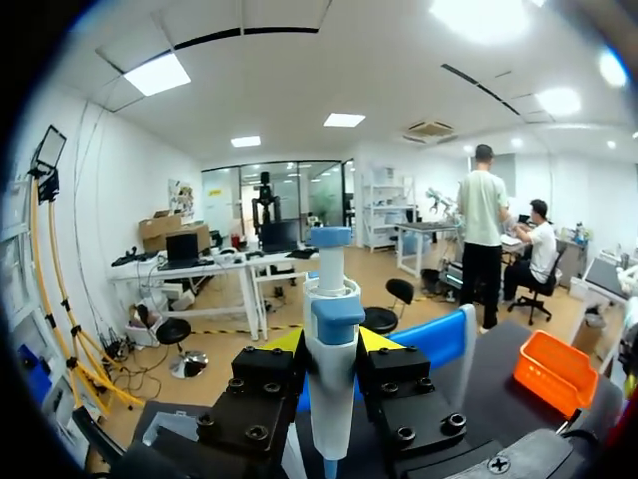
The photo places the point at column 405, row 311 at a depth of 2.06 meters.
The distance separating the point at column 226, row 288 and the point at column 244, row 168 is roughly 3.62 meters.
The point at column 244, row 168 lies at roughly 5.33 meters from the camera.
By my estimate, the point at column 175, row 120 is 2.26 meters from the camera.
The 3D distance between the point at column 175, row 120 and the point at column 213, row 97 comes to 0.84 meters.
The distance from the camera to the point at column 252, row 79 is 1.81 meters.
The z-distance from the camera to the point at column 226, row 288 is 2.97 meters.
